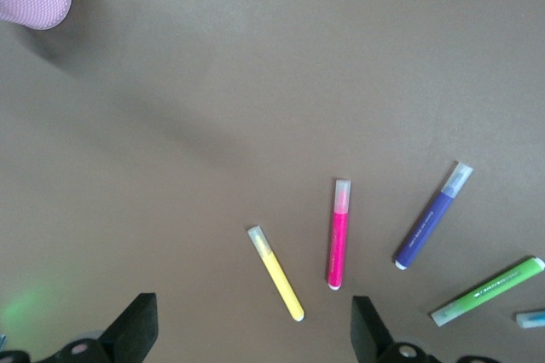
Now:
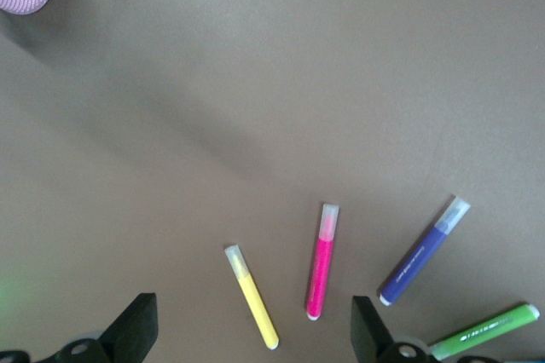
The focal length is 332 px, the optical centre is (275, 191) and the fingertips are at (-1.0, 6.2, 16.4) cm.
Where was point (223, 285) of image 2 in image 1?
[248, 265]
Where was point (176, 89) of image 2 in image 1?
[191, 85]
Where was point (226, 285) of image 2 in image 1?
[251, 265]
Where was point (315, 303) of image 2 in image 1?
[335, 274]
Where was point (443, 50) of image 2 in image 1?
[437, 26]
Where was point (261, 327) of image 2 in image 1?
[287, 301]
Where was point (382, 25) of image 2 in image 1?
[377, 8]
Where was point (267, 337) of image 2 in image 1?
[293, 310]
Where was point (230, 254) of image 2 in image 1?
[253, 235]
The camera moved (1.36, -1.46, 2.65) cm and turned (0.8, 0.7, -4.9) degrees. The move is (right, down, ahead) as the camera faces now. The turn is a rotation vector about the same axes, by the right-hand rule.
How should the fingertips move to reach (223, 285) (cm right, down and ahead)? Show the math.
In image 1: (248, 265)
Lens distortion: small
With the camera's turn undone = (248, 265) rotated by (-0.8, -0.7, 4.9) degrees = (237, 267)
Disparity in y = 267 - 285 = -18 px
Pixels from centre = 267 - 191 = 76 px
Depth = (focal length * move down - pixels from centre * move ahead) / disparity = (332 * (-1.46) - 76 * 2.65) / (-18) = (-484.72 - 201.4) / (-18) = -686.12 / (-18) = 38.1 cm
Right of the camera = (x - centre x) * depth / focal length = (223 - 275) * 38.1 / 332 = -6.0 cm
Down from the camera = (y - centre y) * depth / focal length = (285 - 191) * 38.1 / 332 = 10.8 cm
Offset = (right, down, depth) - fingertips = (-6.0, 10.8, 38.1) - (-1.0, 6.2, 16.4) = (-5.0, 4.6, 21.7) cm
Between the fingers? no
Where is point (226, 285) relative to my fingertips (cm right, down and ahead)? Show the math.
In image 1: (251, 265)
Lens distortion: small
With the camera's turn undone = (251, 265) rotated by (-0.8, -0.7, 4.9) degrees = (240, 267)
Disparity in y = 267 - 285 = -18 px
Pixels from centre = 267 - 191 = 76 px
Depth = (focal length * move down - pixels from centre * move ahead) / disparity = (332 * (-1.46) - 76 * 2.65) / (-18) = (-484.72 - 201.4) / (-18) = -686.12 / (-18) = 38.1 cm
Right of the camera = (x - centre x) * depth / focal length = (226 - 275) * 38.1 / 332 = -5.6 cm
Down from the camera = (y - centre y) * depth / focal length = (285 - 191) * 38.1 / 332 = 10.8 cm
Offset = (right, down, depth) - fingertips = (-5.6, 10.8, 38.1) - (-1.0, 6.2, 16.4) = (-4.6, 4.6, 21.7) cm
Between the fingers? no
